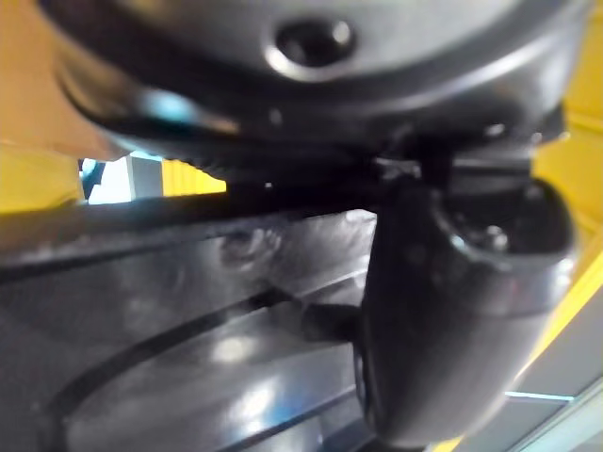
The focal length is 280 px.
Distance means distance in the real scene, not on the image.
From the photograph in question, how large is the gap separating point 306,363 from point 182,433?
0.047 metres

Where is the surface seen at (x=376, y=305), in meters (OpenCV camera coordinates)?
(0.015, 0.015, 0.066)

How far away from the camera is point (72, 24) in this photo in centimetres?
4.0

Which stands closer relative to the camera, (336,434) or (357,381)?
(357,381)

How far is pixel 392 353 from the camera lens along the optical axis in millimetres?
64

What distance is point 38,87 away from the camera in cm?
8.2

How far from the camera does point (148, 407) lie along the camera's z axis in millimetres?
85

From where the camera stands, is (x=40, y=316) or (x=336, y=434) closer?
(x=40, y=316)

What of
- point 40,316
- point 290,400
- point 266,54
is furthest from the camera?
point 290,400

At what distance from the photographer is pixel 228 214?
74 millimetres

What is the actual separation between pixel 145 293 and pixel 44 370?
3.0 cm

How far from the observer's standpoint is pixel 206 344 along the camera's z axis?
8.6 centimetres

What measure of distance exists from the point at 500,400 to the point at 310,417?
0.264 feet

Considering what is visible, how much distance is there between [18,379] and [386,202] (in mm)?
96

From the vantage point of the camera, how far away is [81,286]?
0.065 m

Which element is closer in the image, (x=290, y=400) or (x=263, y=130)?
(x=263, y=130)

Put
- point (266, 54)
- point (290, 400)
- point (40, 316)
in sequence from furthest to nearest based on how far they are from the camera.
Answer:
point (290, 400) > point (40, 316) > point (266, 54)

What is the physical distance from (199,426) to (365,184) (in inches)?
3.81

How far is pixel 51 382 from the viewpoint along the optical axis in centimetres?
6.9

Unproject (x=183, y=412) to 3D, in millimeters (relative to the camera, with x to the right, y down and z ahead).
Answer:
(-43, 56, 91)

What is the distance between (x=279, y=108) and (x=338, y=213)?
0.048m

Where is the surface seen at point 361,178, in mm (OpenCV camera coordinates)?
(12, -16, 73)

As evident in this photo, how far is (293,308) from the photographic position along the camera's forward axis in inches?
3.82
